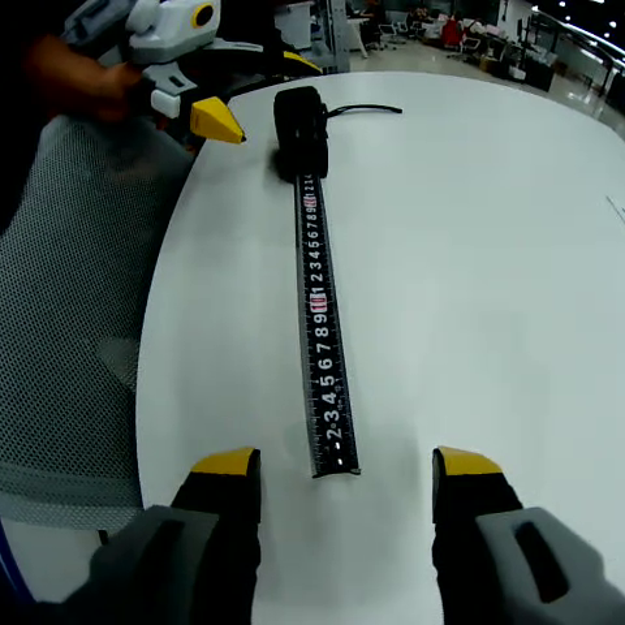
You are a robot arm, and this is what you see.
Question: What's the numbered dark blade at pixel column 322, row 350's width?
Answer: The numbered dark blade at pixel column 322, row 350: about 2.4 cm.

